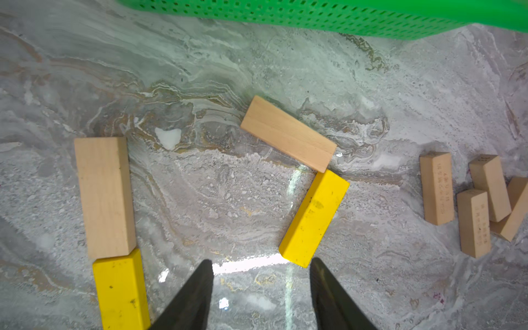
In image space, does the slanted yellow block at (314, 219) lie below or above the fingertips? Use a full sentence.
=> In the photo, the slanted yellow block at (314, 219) is above the fingertips.
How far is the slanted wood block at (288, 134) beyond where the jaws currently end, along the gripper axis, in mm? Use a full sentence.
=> Along where the gripper points, the separation between its tips and the slanted wood block at (288, 134) is 96 millimetres.
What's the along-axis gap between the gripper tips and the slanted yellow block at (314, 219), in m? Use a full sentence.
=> The fingertips would draw level with the slanted yellow block at (314, 219) after a forward move of 0.074 metres.
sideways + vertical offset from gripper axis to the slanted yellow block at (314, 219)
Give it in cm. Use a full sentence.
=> To line the gripper up with the slanted yellow block at (314, 219) in its own frame, it should move 5.1 centimetres right and 3.9 centimetres down.
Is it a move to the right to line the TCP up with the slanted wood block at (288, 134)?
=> Yes
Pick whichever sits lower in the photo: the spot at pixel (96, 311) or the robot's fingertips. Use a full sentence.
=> In the photo, the spot at pixel (96, 311) appears lower than the robot's fingertips.
